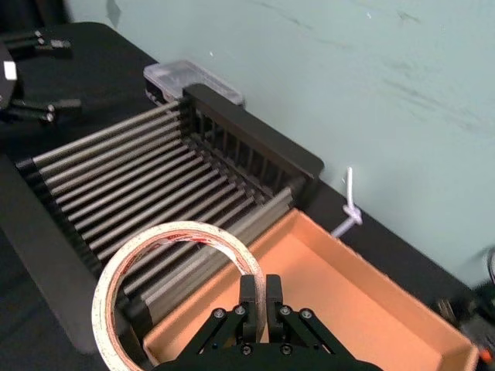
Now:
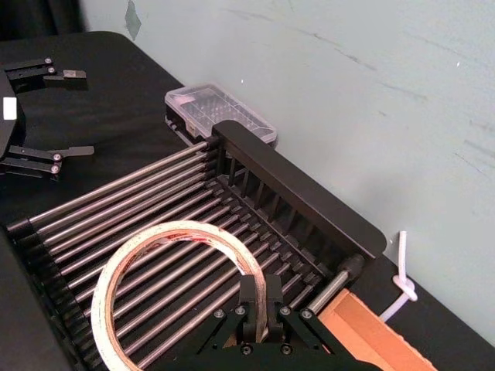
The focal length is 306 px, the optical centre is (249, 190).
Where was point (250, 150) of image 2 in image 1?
[215, 104]
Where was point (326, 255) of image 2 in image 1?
[279, 184]
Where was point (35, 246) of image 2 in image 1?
[39, 184]
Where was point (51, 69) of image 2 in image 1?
[41, 41]
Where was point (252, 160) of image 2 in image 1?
[216, 112]
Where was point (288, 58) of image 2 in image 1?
[246, 27]
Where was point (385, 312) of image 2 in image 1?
[335, 230]
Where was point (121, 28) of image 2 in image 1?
[103, 18]
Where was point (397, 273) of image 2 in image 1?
[346, 203]
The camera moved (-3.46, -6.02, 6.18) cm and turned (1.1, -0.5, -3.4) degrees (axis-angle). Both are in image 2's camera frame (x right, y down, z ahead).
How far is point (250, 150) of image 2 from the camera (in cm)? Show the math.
Match in image 1: (215, 104)
Lens distortion: small
Corrected for the turn = (215, 104) rotated by (-1.1, 0.5, 3.4) degrees = (223, 109)
Disparity in y = 109 - 150 = -41 px
Pixels from centre = 109 - 190 = -81 px
Depth = (focal length * move down - pixels from centre * move ahead) / disparity = (306 * (-6.02) - (-81) * 6.18) / (-41) = (-1842.12 - (-500.58)) / (-41) = -1341.54 / (-41) = 32.7 cm
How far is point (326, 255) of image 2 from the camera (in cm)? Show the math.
Match in image 1: (279, 184)
Lens distortion: small
Corrected for the turn = (279, 184) rotated by (-1.1, 0.5, 3.4) degrees = (282, 192)
Disparity in y = 192 - 255 = -63 px
Pixels from centre = 192 - 190 = 2 px
Depth = (focal length * move down - pixels from centre * move ahead) / disparity = (306 * (-6.02) - 2 * 6.18) / (-63) = (-1842.12 - 12.36) / (-63) = -1854.48 / (-63) = 29.4 cm
